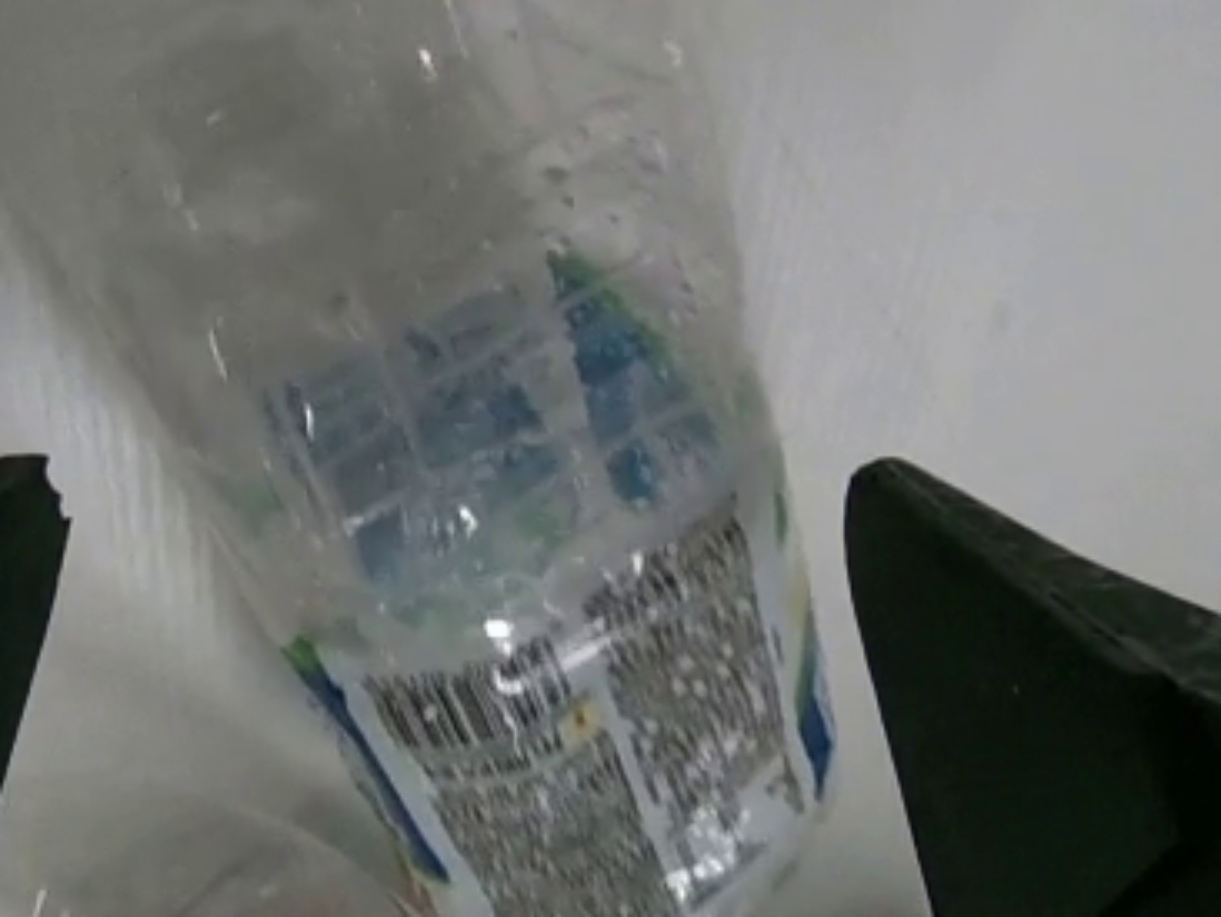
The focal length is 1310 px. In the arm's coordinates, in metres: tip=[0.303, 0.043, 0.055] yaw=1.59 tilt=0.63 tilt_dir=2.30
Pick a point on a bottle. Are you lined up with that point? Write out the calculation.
Bottle: at (361, 151)
Going straight down, the gripper lands at: (305, 322)
Offset right in the picture ≈ 0.010 m
Offset up in the picture ≈ 0.023 m
Picture right, in the arm's axes = (cos(yaw), sin(yaw)) = (cos(1.59), sin(1.59)) = (-0.019, 1.000)
Picture up, in the arm's axes = (-sin(yaw), cos(yaw)) = (-1.000, -0.019)
Move = offset right × picture right + offset up × picture up = 0.010 × (-0.019, 1.000) + 0.023 × (-1.000, -0.019) = (-0.023, 0.010) m
Target = tip + move = (0.303, 0.043) + (-0.023, 0.010) = (0.280, 0.053) m
Length of the move = √((-0.023)² + 0.010²) = 0.025 m
Lined up (within 0.02 m)? 0.025 ≥ 0.02, so no
